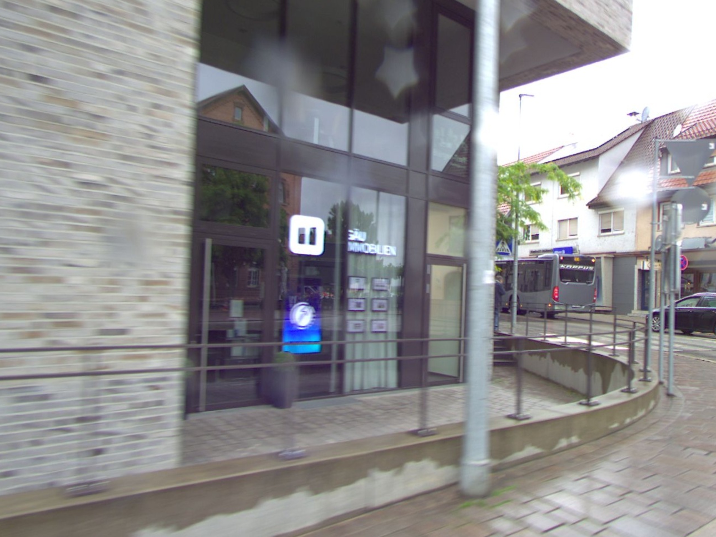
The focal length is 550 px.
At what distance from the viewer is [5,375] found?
3.94 metres

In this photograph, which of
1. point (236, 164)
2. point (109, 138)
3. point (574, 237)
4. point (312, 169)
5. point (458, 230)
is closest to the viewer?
point (109, 138)

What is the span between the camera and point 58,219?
4213 mm

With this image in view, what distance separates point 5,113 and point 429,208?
8734 millimetres

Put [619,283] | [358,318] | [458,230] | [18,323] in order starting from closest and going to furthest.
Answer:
[18,323] < [358,318] < [458,230] < [619,283]

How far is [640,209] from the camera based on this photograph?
27947mm

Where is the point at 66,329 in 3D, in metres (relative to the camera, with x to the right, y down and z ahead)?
(-2.11, 0.44, 4.24)

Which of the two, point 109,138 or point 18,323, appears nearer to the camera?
point 18,323

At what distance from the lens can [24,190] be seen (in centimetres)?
409

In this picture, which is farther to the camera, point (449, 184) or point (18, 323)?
point (449, 184)

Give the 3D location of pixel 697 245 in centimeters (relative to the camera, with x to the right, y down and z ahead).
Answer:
(1463, -96, 2250)

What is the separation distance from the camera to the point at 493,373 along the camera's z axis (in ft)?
37.6

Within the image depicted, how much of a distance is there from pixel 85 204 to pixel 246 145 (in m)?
4.34

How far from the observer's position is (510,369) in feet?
44.5

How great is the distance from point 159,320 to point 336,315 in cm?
534

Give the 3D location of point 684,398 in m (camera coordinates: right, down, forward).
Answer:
(13.36, 5.13, 21.30)

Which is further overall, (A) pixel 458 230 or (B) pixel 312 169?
(A) pixel 458 230

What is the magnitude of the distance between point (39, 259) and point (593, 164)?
105ft

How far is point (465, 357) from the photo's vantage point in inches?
440

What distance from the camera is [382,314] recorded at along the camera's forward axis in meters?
10.3

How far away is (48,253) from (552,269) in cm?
2409

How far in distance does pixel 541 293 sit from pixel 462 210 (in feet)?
52.4

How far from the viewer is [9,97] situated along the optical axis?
405 centimetres
